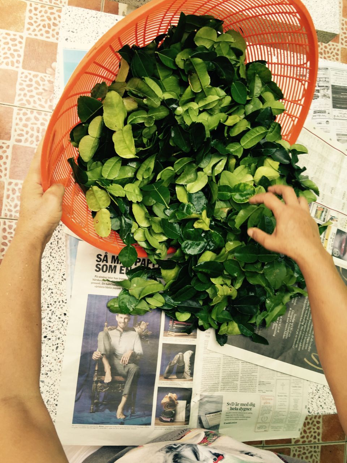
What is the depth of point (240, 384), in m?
0.738
